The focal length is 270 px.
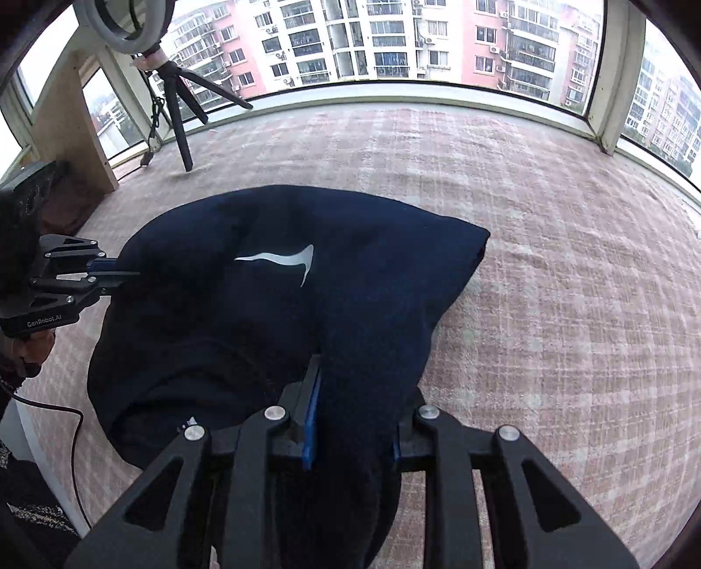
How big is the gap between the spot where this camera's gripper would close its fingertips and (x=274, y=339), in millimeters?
44

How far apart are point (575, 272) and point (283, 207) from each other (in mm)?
229

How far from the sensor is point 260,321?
14.4cm

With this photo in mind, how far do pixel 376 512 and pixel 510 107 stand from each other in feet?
1.481

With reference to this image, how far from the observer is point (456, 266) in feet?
0.450

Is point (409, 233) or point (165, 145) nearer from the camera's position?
point (409, 233)

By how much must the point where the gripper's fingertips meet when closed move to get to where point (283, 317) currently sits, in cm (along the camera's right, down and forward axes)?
(-3.7, -2.3, 1.3)

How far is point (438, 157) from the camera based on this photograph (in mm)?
240

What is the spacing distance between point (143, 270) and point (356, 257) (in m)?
0.167

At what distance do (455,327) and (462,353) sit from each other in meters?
0.018

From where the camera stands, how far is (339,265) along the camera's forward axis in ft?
0.485

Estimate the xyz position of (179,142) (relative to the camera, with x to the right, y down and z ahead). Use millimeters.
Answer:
(-259, -228, 300)

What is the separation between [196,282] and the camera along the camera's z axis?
0.164m

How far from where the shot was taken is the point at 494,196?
20.5 centimetres

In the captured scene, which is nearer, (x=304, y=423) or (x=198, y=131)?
(x=304, y=423)

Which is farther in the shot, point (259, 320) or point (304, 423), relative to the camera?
point (259, 320)

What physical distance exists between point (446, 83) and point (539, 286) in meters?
0.339

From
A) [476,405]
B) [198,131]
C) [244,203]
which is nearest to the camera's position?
[476,405]

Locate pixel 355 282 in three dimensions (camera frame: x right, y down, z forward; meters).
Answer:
(0.002, -0.005, 0.138)

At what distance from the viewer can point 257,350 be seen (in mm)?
137

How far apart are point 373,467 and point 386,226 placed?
4.97 inches

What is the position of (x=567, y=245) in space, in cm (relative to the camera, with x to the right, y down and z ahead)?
(18.1, -4.0, 17.0)

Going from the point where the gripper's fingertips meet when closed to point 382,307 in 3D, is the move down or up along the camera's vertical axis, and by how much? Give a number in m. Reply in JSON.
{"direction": "up", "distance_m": 0.030}

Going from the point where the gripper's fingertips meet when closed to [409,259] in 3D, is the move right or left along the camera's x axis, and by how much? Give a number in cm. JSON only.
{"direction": "right", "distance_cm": 3.0}

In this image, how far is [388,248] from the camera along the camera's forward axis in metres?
0.147

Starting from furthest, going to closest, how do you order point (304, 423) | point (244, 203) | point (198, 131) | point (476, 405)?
point (198, 131) → point (244, 203) → point (476, 405) → point (304, 423)

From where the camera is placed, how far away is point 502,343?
0.486 ft
